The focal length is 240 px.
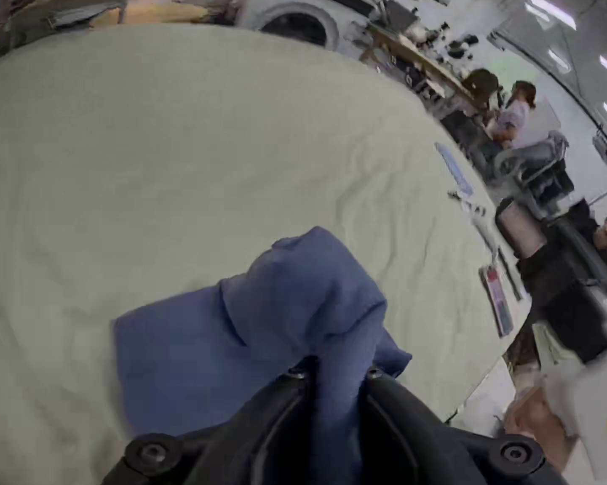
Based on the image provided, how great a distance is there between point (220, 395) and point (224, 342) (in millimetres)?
45

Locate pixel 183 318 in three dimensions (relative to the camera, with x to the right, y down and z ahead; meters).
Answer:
(-0.105, 0.063, 0.185)

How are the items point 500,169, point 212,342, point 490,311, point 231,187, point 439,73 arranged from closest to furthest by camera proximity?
point 212,342 < point 231,187 < point 490,311 < point 439,73 < point 500,169

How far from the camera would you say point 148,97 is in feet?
0.945

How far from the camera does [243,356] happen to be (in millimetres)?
181

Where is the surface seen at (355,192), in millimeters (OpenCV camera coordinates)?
(79, -78, 355)

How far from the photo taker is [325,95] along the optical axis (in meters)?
0.489

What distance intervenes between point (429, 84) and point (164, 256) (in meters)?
3.267

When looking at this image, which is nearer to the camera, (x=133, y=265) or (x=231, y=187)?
(x=133, y=265)

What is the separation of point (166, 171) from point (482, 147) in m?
2.083

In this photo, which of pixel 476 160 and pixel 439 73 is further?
pixel 476 160

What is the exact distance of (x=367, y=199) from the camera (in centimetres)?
35.8

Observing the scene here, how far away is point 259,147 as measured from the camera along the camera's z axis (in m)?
0.319

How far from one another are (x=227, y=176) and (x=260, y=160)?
0.183 feet

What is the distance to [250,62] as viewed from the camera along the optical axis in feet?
1.501

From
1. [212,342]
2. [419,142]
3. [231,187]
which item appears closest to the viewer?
[212,342]

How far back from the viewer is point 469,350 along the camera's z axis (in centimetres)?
30.2

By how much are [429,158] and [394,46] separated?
3.049 ft

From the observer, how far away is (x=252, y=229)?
25.7 centimetres

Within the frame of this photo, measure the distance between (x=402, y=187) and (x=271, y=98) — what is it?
0.986 feet

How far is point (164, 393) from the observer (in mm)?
148

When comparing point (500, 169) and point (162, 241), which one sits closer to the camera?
point (162, 241)

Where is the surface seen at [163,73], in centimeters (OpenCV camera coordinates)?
(-27.1, -31.5, 33.1)
